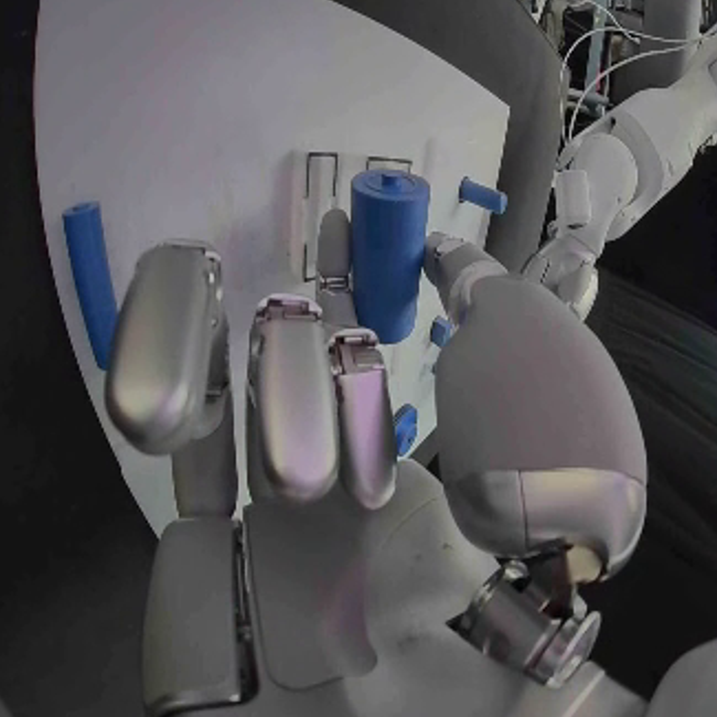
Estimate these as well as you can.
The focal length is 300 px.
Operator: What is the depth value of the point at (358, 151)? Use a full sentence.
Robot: The distance between the lens and the point at (358, 151) is 16 cm.
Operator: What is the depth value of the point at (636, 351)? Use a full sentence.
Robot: The distance between the lens and the point at (636, 351) is 131 cm.
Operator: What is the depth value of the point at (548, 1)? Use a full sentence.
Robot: The distance between the lens and the point at (548, 1) is 76 cm.
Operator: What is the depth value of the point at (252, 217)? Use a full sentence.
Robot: The distance between the lens and the point at (252, 217) is 13 cm.
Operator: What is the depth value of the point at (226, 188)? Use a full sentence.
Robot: The distance between the lens and the point at (226, 188) is 12 cm.
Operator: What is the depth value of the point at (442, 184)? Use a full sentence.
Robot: The distance between the lens and the point at (442, 184) is 22 cm.
